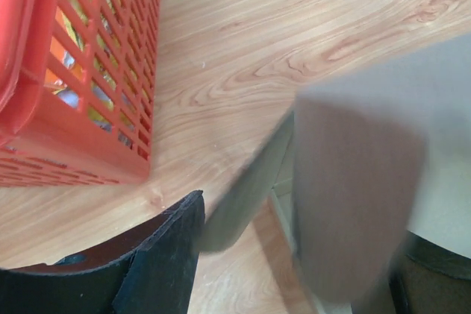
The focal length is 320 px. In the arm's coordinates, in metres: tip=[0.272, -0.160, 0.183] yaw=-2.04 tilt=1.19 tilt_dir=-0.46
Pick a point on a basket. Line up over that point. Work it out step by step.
Basket: pixel (52, 121)
Spot straight below the gripper: (269, 232)
Error right in the image: about -0.094 m
Error up in the image: about 0.029 m
Image right, in the arm's axes = (cos(yaw), sin(yaw)) = (cos(-2.04), sin(-2.04)) = (-0.452, -0.892)
Image up, in the arm's axes = (-sin(yaw), cos(yaw)) = (0.892, -0.452)
Move = error right * image right + error up * image up = -0.094 * (-0.452, -0.892) + 0.029 * (0.892, -0.452) = (0.068, 0.071) m
Target = tip + move = (0.272, -0.160) + (0.068, 0.071) = (0.340, -0.089) m
Length of the move = sqrt(0.068^2 + 0.071^2) = 0.098 m
Lined up before moving (within 0.02 m)? 0.098 >= 0.02, so no
